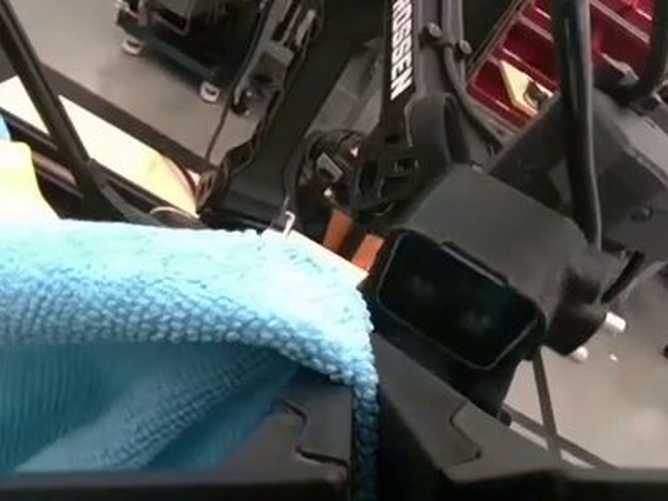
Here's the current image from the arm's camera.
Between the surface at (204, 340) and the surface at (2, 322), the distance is 4 centimeters.
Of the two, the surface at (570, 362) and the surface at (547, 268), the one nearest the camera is the surface at (547, 268).
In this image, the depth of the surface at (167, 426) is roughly 9 centimeters.
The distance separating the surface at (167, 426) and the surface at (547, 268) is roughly 10 centimeters.
